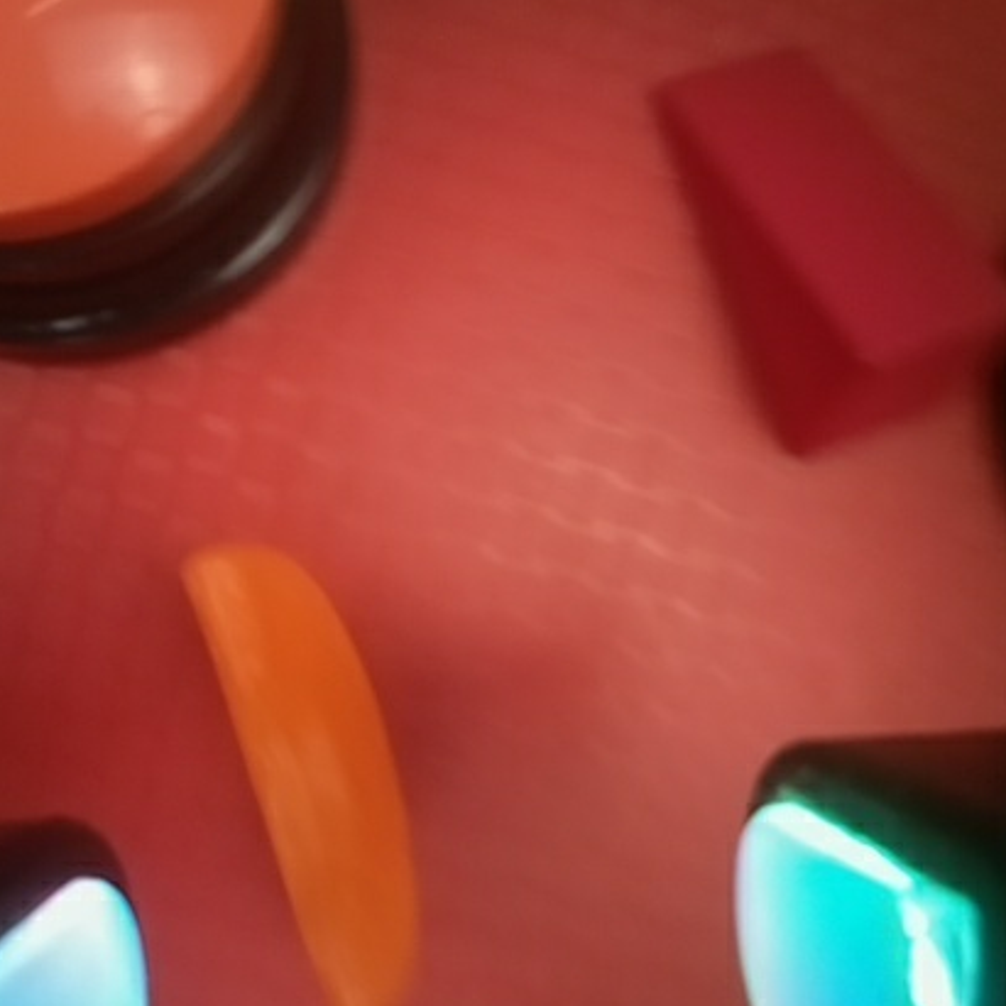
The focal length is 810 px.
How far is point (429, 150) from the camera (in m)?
0.127
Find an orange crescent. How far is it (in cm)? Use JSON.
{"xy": [309, 779], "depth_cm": 10.3}
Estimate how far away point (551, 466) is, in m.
0.129
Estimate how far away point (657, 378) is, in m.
0.131
